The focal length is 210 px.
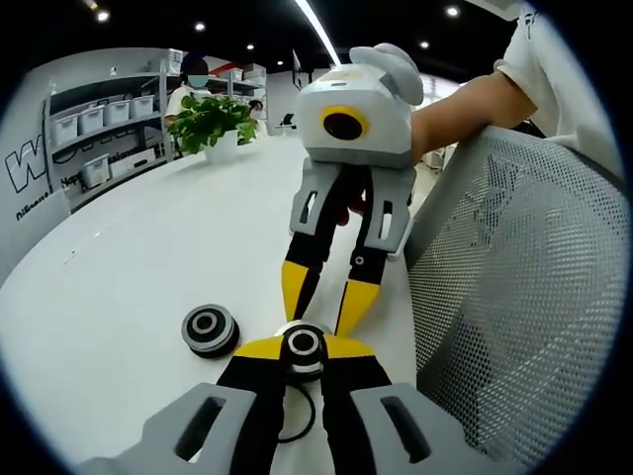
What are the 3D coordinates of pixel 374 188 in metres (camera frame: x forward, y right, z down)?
(0.137, 0.043, -0.037)

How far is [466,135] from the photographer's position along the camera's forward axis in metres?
0.176

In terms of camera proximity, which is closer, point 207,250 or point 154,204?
point 207,250

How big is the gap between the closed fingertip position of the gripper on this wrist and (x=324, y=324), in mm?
41

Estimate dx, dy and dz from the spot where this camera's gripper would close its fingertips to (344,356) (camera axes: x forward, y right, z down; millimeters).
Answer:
(-35, 11, -9)

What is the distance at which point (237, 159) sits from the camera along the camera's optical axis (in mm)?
761

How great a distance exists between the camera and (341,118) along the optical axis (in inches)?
3.97

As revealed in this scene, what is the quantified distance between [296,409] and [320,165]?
0.173 metres

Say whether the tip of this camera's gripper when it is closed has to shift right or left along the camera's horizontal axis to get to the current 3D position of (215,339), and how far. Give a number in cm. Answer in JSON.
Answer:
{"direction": "left", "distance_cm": 6.9}

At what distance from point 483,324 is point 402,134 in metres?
0.147

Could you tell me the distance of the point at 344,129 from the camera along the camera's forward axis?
108mm

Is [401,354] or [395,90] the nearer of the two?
[395,90]

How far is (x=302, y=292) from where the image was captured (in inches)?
5.69

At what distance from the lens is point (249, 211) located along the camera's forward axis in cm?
33.2

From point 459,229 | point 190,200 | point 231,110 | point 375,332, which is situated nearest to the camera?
point 375,332

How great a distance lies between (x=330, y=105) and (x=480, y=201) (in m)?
0.176

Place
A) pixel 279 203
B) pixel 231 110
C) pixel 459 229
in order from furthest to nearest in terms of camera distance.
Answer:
pixel 231 110
pixel 279 203
pixel 459 229

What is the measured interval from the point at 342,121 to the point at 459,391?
0.198 metres

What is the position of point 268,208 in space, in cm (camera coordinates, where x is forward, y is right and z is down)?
(34.0, -7.2, -5.5)

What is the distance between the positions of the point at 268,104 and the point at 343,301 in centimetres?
600.3

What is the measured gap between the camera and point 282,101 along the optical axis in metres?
4.605

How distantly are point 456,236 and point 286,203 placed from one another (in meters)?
0.268

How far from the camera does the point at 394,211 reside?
131 mm

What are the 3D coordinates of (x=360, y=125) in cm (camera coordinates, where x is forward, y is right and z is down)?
(10.2, 2.7, -6.5)

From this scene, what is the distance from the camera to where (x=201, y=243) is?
0.825 feet

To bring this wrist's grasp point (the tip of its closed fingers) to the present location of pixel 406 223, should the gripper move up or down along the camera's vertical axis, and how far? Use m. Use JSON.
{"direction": "up", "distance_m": 0.071}

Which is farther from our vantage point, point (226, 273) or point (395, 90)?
point (226, 273)
